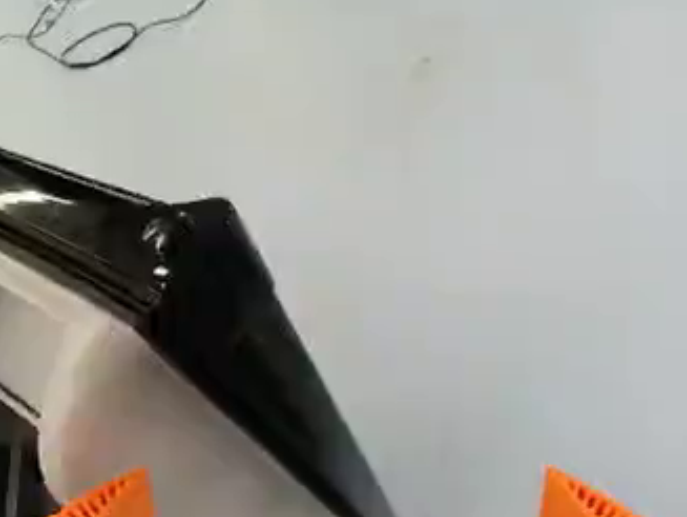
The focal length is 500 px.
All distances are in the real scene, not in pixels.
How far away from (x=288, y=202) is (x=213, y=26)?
1025 millimetres

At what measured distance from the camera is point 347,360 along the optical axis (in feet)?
3.32

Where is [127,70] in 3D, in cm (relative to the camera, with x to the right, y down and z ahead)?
(-77.0, -64.8, 197.3)

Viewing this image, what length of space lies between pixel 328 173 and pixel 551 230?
1.908 feet

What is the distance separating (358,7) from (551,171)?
100.9cm

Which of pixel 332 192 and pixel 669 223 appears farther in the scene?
pixel 332 192

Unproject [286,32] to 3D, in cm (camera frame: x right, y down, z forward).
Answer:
(-19.1, -74.3, 190.4)

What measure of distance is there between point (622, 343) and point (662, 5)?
1152 millimetres

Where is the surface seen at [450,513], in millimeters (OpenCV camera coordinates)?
(183, 431, 781)

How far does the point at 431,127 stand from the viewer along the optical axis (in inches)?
56.62

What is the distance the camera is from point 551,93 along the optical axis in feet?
4.70

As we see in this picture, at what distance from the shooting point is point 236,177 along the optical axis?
1.46 m

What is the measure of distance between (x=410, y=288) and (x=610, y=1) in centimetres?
116.5

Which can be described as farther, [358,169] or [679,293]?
[358,169]

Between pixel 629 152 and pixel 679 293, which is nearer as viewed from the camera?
pixel 679 293

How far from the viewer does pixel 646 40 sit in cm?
149.7

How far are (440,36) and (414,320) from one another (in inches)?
40.63

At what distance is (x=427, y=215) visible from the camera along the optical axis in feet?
4.05

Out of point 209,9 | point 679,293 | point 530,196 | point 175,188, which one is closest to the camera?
point 679,293

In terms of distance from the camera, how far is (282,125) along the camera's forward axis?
5.160ft

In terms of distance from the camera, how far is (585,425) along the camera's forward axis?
83.9cm

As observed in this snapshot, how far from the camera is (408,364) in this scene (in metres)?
0.98

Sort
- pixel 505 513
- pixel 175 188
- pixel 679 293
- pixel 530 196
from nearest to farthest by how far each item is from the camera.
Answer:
pixel 505 513
pixel 679 293
pixel 530 196
pixel 175 188
